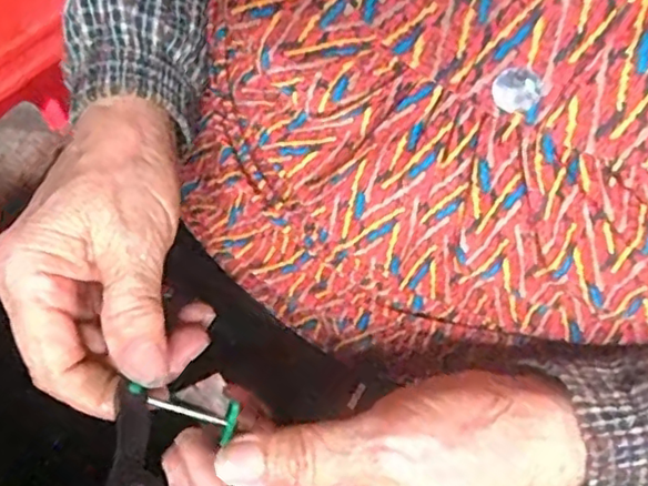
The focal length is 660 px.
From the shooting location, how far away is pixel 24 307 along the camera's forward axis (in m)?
0.224

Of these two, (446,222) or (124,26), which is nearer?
(446,222)

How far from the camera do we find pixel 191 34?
0.950 feet

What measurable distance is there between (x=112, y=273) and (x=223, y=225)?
9.2 cm

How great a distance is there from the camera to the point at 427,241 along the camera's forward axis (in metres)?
0.253

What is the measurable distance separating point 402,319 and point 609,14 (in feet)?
0.464

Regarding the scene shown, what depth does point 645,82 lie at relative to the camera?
0.184 metres

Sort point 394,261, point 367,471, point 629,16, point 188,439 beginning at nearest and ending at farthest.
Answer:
point 629,16 → point 367,471 → point 188,439 → point 394,261

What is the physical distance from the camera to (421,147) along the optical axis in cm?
21.5

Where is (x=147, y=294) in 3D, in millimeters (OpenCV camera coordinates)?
(-63, 18, 233)

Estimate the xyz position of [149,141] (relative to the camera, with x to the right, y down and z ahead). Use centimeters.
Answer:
(-6.8, -4.0, 25.6)

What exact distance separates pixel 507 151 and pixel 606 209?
0.109 feet

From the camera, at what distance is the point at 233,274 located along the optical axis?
0.341 metres

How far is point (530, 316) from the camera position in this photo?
26.3cm

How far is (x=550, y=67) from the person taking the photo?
187 mm

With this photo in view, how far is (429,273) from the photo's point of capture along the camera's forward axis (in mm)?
264

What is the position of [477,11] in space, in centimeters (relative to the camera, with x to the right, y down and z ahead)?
(4.3, -6.4, 18.7)

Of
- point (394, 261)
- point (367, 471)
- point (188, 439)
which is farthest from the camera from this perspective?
point (394, 261)

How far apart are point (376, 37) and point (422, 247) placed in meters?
0.089

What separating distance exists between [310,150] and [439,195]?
5.2 cm

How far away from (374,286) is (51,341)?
0.412ft

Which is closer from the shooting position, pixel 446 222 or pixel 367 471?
pixel 367 471

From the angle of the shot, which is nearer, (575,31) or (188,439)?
(575,31)
